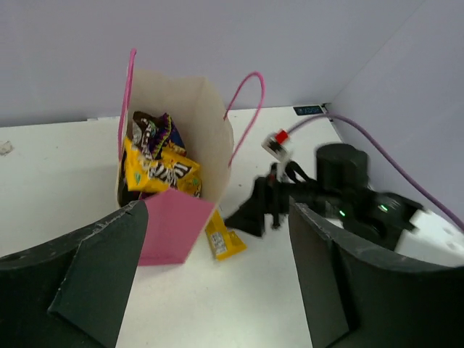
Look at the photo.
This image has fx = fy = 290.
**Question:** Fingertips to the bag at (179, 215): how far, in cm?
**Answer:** 20.8 centimeters from the fingertips.

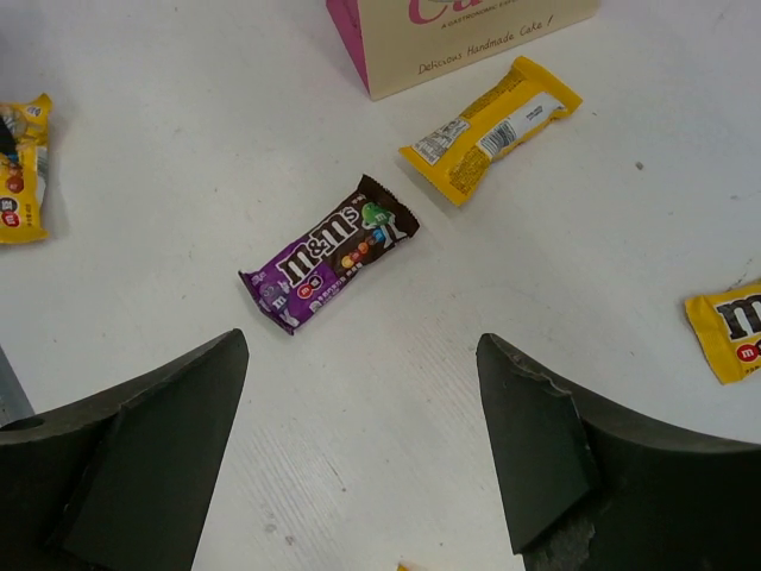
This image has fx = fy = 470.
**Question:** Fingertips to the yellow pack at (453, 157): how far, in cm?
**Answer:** 23.8 centimeters from the fingertips.

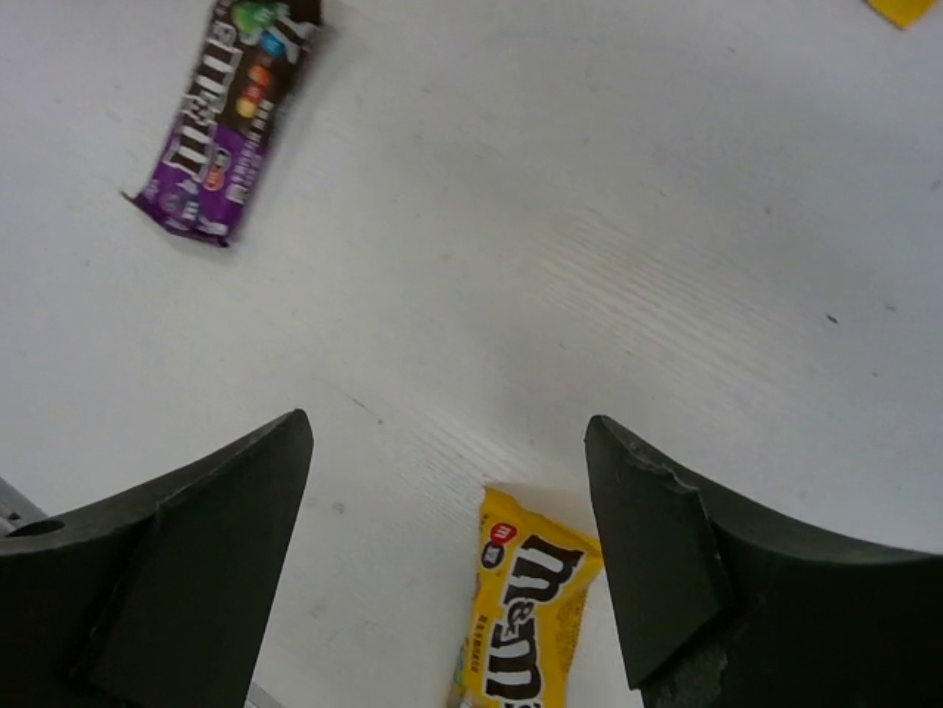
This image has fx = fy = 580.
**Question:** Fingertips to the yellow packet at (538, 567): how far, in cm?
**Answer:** 11.3 centimeters from the fingertips.

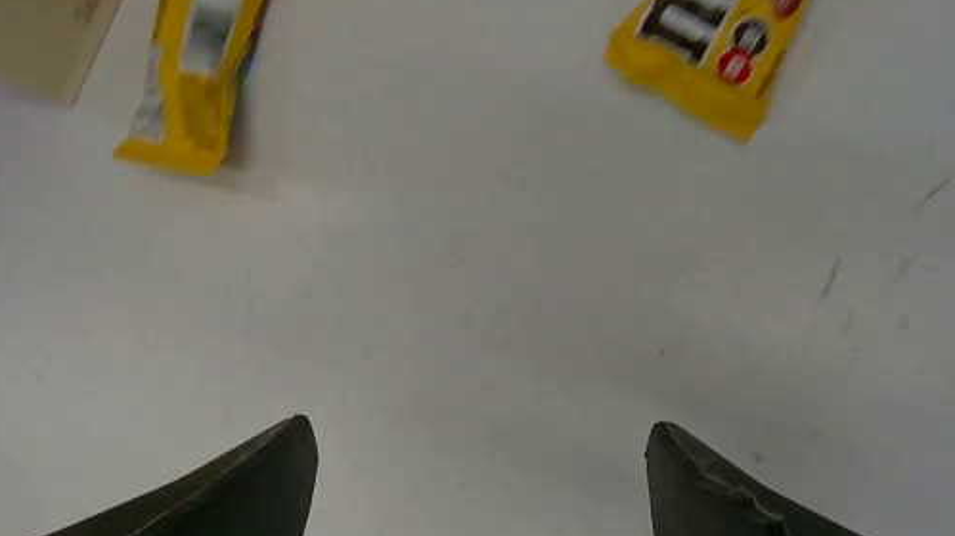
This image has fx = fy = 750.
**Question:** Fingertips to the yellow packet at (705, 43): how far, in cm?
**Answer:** 18.6 centimeters from the fingertips.

